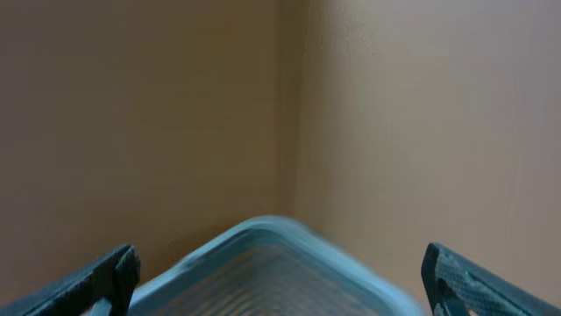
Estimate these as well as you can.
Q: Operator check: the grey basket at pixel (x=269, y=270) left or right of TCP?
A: Left
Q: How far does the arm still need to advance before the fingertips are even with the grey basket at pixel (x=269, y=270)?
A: 290mm
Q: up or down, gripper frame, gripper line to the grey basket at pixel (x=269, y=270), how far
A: Down 323mm
